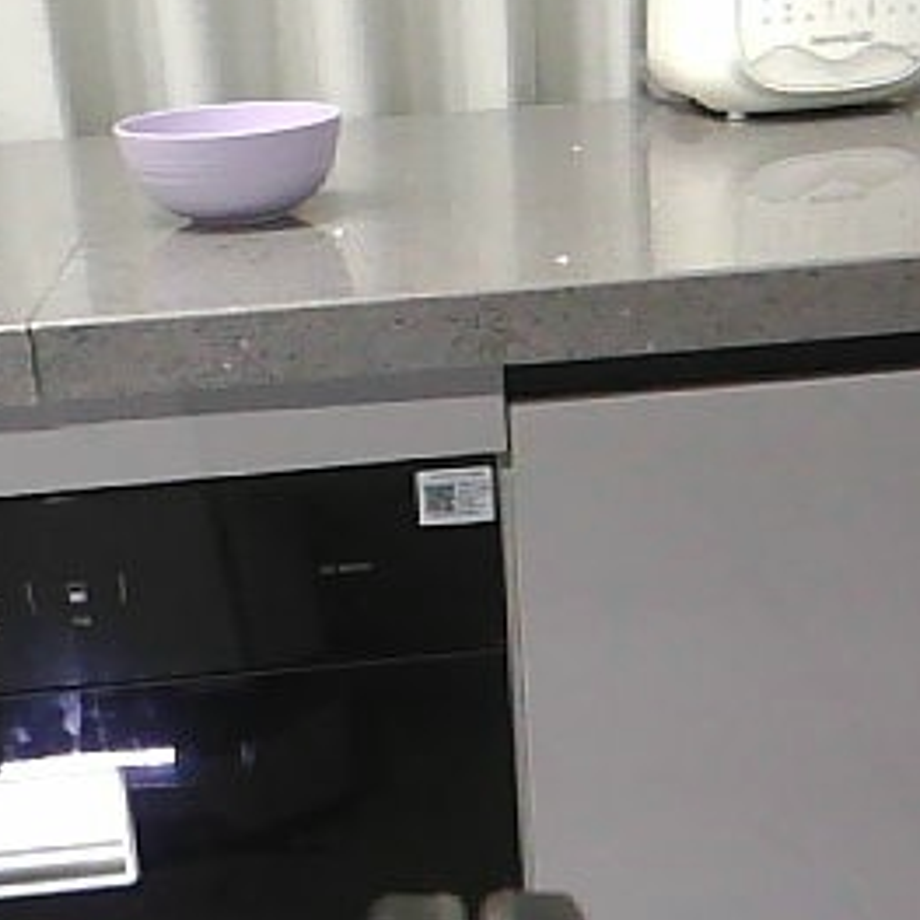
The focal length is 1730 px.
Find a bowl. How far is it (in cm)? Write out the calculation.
Location: (225, 162)
Edges: (134, 171), (333, 155)
Apparent size = sqrt((333 - 134)^2 + (171 - 155)^2) = 200 px
Actual size: about 11.4 cm
Distance from the camera = focal length * actual size / apparent size = 1730 * 11.4 / 200 = 98.6 cm
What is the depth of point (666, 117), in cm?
132.0
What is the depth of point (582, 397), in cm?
88.3
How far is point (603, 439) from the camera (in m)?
0.89
